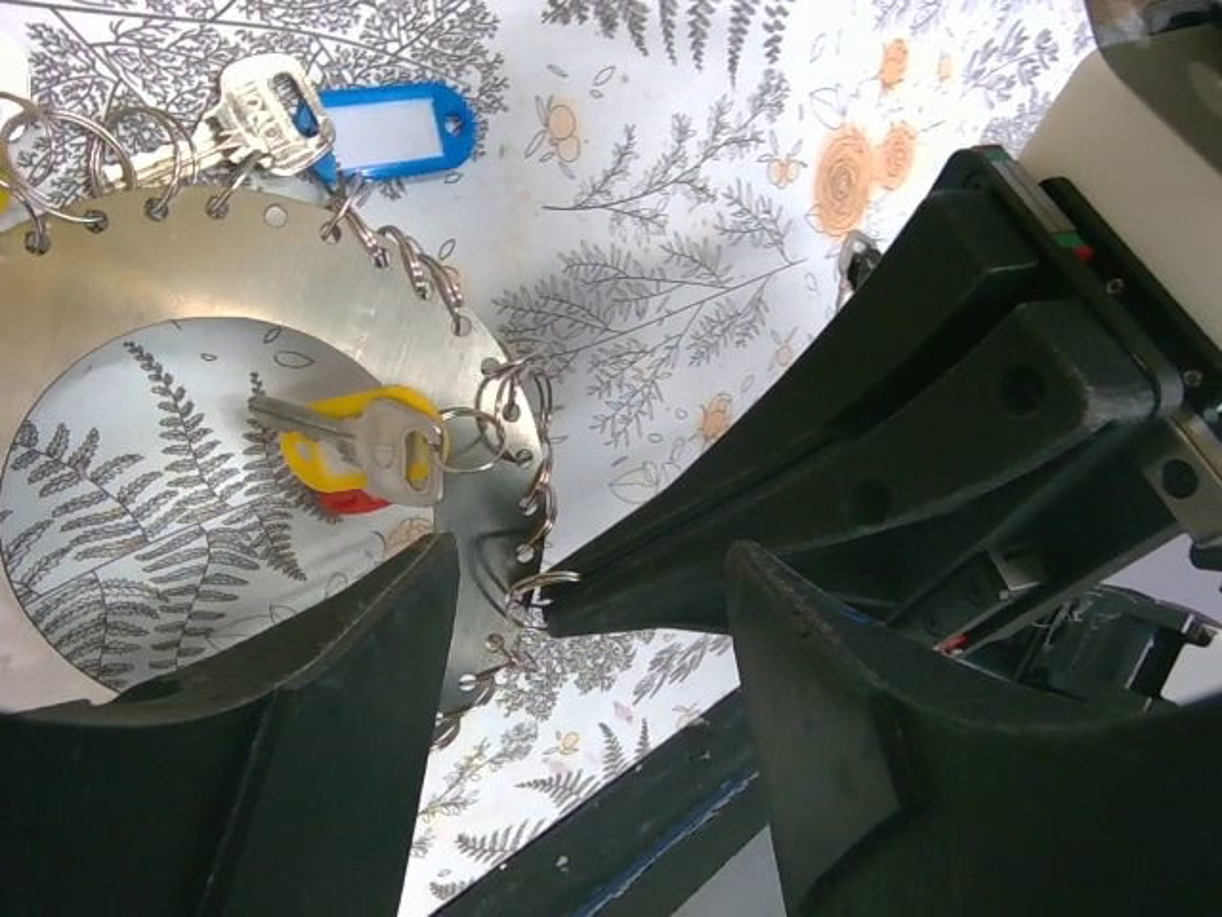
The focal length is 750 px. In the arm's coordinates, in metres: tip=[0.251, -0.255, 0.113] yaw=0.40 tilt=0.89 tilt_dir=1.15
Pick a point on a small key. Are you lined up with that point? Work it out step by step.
Small key: pixel (249, 123)
Spot straight below the gripper: (481, 503)
Gap right in the picture ~ -0.025 m
Gap up in the picture ~ 0.084 m
Picture right, in the arm's axes = (cos(yaw), sin(yaw)) = (cos(0.40), sin(0.40)) = (0.921, 0.389)
Picture up, in the arm's axes = (-sin(yaw), cos(yaw)) = (-0.389, 0.921)
Move = gap right * picture right + gap up * picture up = -0.025 * (0.921, 0.389) + 0.084 * (-0.389, 0.921) = (-0.056, 0.068) m
New position = tip + move = (0.251, -0.255) + (-0.056, 0.068) = (0.195, -0.187) m
Distance to move = sqrt((-0.056)**2 + 0.068**2) = 0.088 m
Lined up (within 0.02 m)? 0.088 >= 0.02, so no
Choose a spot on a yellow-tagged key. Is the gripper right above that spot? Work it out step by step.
Yellow-tagged key: pixel (325, 472)
Spot straight below the gripper: (481, 503)
Gap right in the picture ~ -0.022 m
Gap up in the picture ~ 0.003 m
Picture right, in the arm's axes = (cos(yaw), sin(yaw)) = (cos(0.40), sin(0.40)) = (0.921, 0.389)
Picture up, in the arm's axes = (-sin(yaw), cos(yaw)) = (-0.389, 0.921)
Move = gap right * picture right + gap up * picture up = -0.022 * (0.921, 0.389) + 0.003 * (-0.389, 0.921) = (-0.021, -0.006) m
New position = tip + move = (0.251, -0.255) + (-0.021, -0.006) = (0.230, -0.261) m
Distance to move = sqrt((-0.021)**2 + (-0.006)**2) = 0.022 m
Lined up (within 0.02 m)? 0.022 >= 0.02, so no
